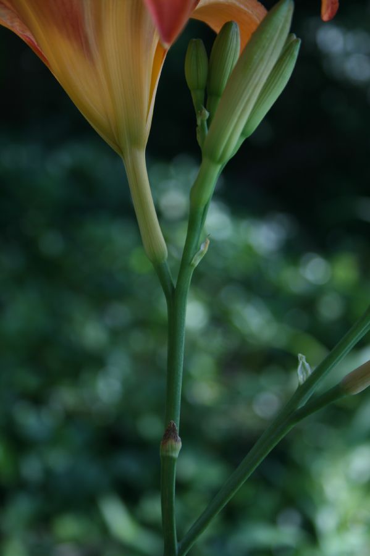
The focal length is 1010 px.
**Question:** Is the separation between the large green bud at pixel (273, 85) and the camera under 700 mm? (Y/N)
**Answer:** Y

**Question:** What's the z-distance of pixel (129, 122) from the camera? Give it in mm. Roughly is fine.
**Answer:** 306 mm

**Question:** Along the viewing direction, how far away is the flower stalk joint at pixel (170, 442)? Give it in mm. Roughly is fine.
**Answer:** 290 mm

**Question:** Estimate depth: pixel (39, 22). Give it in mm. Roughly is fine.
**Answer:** 299 mm

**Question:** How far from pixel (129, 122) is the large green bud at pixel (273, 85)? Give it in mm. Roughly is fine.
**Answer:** 45 mm

